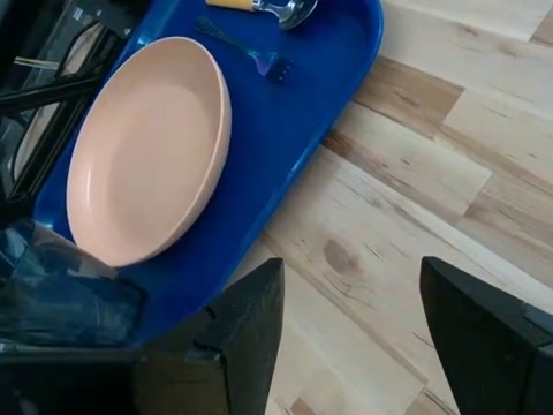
The lateral move that lines the hand up with the tray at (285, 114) is 4.6 centimeters to the left.
In the wrist camera view, aligning the jaws with the fork takes a move of 6.0 centimeters to the left and 6.0 centimeters up.
In the pointing direction, the distance still to close between the jaws and the tray is 25.8 centimeters.
Relative to where the jaws point in the wrist view, the tray is 1.5 centimeters up.
